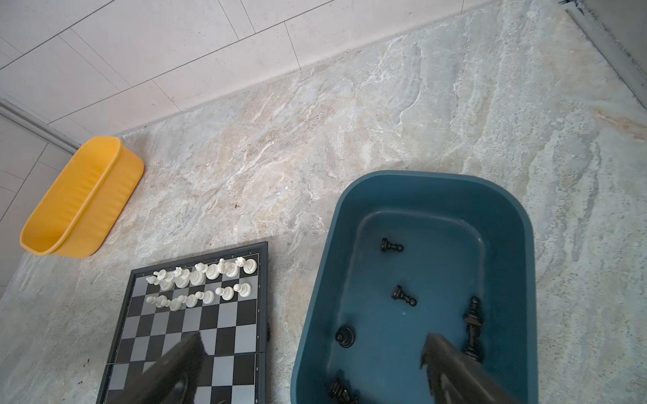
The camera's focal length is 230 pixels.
**Question:** Current distance from fingertips to the black chessman located at column 472, row 318?
[A] 509 mm
[B] 820 mm
[C] 196 mm
[D] 316 mm
**Answer:** [C] 196 mm

**Question:** Current distance from fingertips to the blue tray located at column 459, row 223?
[A] 238 mm
[B] 54 mm
[C] 145 mm
[D] 88 mm
**Answer:** [A] 238 mm

**Question:** Current distance from fingertips to the pawn located at column 243, row 289?
[A] 112 mm
[B] 59 mm
[C] 407 mm
[D] 213 mm
**Answer:** [D] 213 mm

